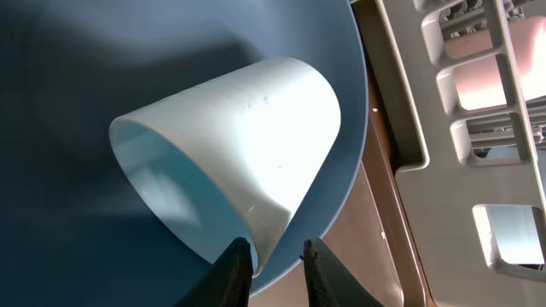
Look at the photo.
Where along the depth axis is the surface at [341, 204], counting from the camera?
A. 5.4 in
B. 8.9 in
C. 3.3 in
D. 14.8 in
A
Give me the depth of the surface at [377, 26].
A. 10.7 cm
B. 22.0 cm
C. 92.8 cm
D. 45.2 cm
B
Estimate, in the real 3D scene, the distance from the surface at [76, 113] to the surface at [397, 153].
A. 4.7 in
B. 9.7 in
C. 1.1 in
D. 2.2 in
B
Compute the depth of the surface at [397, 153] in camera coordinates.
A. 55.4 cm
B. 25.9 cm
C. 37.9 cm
B
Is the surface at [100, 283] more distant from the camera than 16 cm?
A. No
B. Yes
A
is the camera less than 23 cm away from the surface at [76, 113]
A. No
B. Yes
B
